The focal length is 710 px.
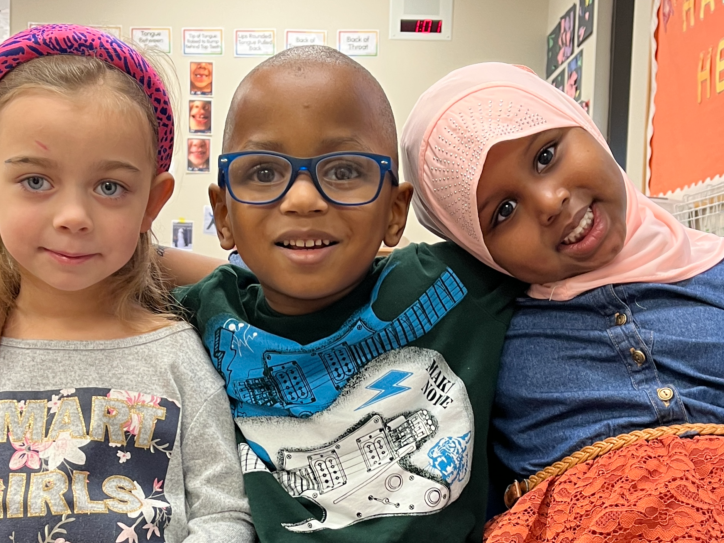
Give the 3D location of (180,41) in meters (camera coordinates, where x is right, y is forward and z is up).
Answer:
(-0.98, 3.82, 1.25)

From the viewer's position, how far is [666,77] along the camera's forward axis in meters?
2.53

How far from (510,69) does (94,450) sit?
2.45ft

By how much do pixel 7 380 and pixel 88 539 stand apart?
22cm

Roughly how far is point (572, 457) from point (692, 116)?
72.3 inches

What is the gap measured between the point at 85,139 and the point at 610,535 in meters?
0.74

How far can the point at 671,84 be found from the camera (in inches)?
98.0

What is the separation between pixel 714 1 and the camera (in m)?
2.17

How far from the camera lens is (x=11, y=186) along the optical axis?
0.83 metres

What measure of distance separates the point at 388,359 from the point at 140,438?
320 mm

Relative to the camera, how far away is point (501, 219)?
3.05 ft

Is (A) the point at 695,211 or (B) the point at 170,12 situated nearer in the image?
(A) the point at 695,211

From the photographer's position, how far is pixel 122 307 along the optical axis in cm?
97

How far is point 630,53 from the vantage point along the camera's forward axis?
3.08 meters

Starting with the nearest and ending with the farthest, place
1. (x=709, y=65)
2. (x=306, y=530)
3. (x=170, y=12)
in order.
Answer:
(x=306, y=530) < (x=709, y=65) < (x=170, y=12)

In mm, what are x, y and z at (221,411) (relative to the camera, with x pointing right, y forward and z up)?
(-184, 925, -184)

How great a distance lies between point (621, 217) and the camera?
92cm

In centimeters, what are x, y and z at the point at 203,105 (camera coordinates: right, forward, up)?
(-87, 386, 91)

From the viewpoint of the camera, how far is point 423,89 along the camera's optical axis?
3.80 metres

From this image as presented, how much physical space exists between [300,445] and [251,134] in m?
0.40

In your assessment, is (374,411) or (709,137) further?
(709,137)

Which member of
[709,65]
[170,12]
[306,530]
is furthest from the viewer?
[170,12]

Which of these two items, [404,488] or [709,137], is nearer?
[404,488]
